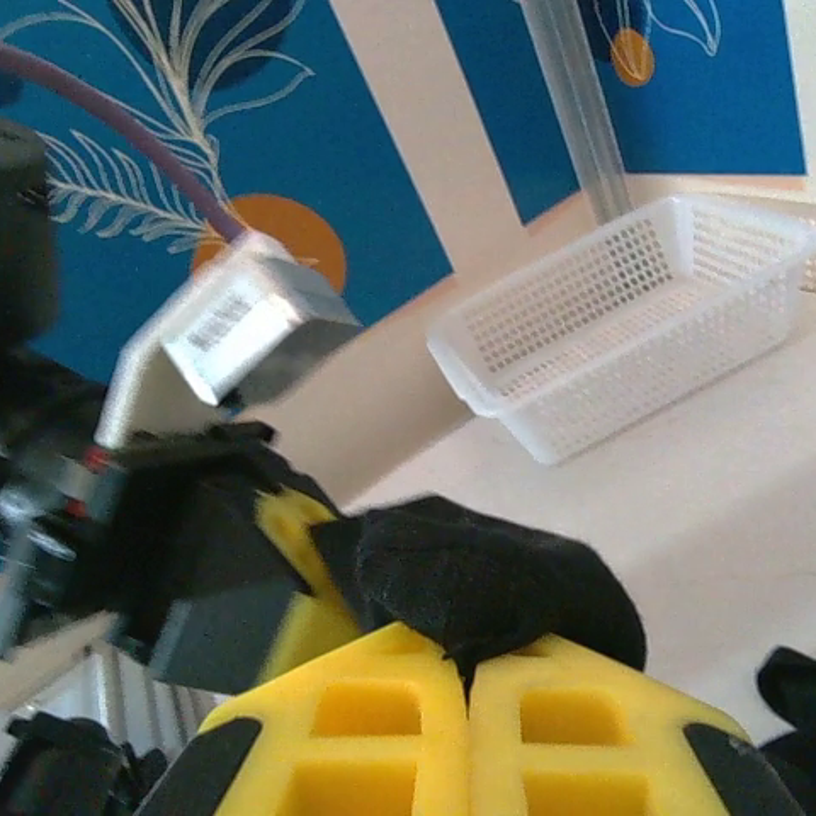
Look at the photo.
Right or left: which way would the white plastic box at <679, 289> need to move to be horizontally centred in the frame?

left

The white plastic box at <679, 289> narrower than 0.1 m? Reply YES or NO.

NO

